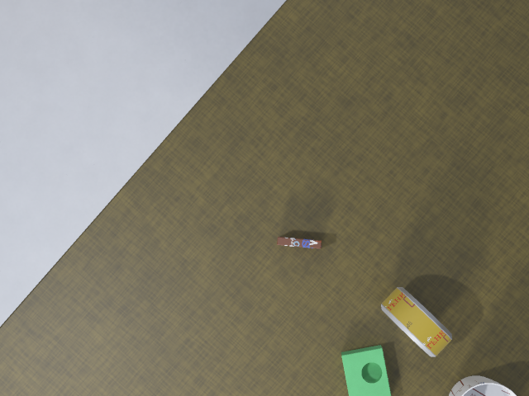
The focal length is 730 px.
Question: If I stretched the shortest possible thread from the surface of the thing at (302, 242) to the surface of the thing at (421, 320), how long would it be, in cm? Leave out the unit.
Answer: 9

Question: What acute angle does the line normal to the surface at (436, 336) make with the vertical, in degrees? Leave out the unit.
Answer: 30

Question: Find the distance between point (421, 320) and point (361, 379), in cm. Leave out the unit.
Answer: 12

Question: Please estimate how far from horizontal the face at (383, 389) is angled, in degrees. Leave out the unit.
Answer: 0

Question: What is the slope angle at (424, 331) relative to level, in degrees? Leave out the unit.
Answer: 9

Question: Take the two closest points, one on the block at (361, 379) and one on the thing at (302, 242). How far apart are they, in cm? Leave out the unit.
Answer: 13

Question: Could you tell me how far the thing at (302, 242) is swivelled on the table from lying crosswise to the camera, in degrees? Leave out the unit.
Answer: 5

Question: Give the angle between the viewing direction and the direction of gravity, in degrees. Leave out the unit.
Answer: 6

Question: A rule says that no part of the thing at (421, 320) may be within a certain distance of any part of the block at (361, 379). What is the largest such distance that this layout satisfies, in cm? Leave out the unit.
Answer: 3

